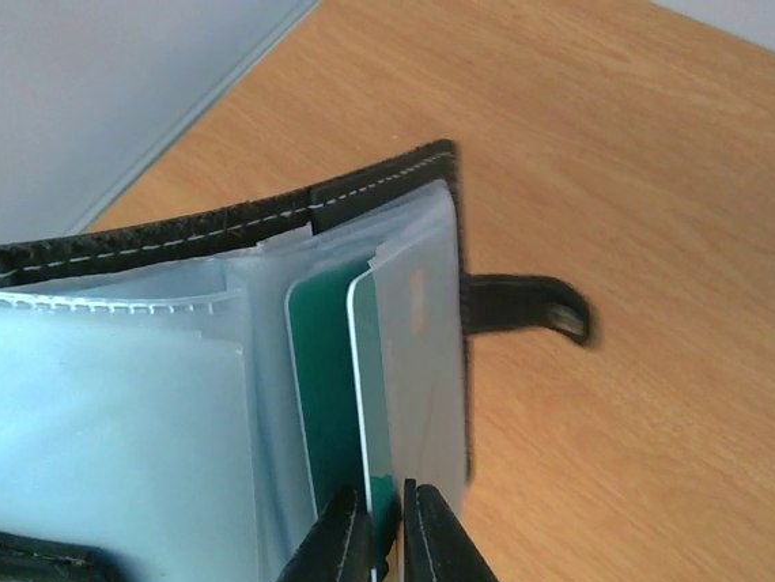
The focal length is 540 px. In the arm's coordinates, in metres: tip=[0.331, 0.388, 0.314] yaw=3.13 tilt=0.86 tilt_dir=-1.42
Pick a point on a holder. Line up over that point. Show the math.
Holder: pixel (143, 395)
Going straight down, the gripper lands at: (387, 511)
Error right in the image ≈ -0.024 m
Error up in the image ≈ 0.012 m
Image right, in the arm's axes = (cos(yaw), sin(yaw)) = (cos(3.13), sin(3.13)) = (-1.000, 0.012)
Image up, in the arm's axes = (-sin(yaw), cos(yaw)) = (-0.012, -1.000)
Move = error right * image right + error up * image up = -0.024 * (-1.000, 0.012) + 0.012 * (-0.012, -1.000) = (0.024, -0.012) m
Goal = tip + move = (0.331, 0.388) + (0.024, -0.012) = (0.355, 0.376) m
Distance to move = sqrt(0.024^2 + (-0.012)^2) = 0.027 m
Lined up before moving (within 0.02 m)? 0.027 >= 0.02, so no
